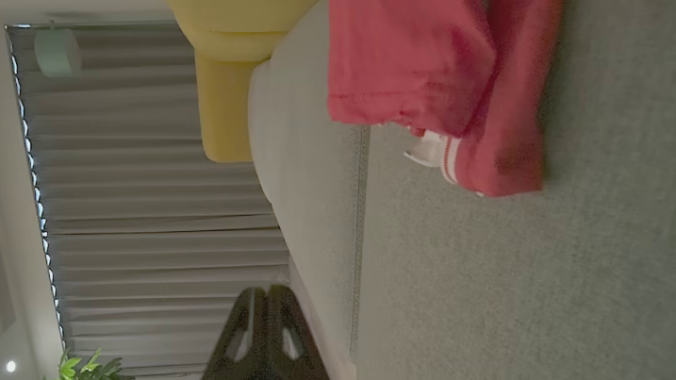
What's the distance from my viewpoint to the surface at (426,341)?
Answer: From where the picture was taken, the surface at (426,341) is about 10.0 inches away.
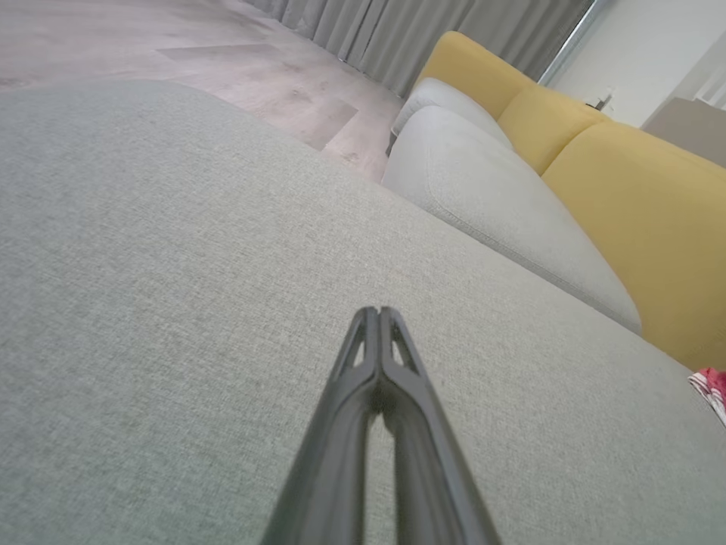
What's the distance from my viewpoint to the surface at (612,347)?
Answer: From where the picture was taken, the surface at (612,347) is about 15.0 inches away.
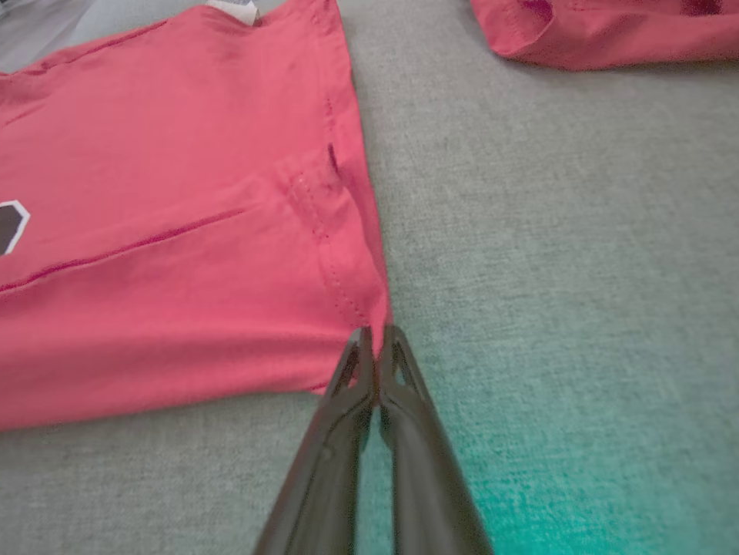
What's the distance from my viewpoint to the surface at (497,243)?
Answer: From where the picture was taken, the surface at (497,243) is about 4.7 inches away.
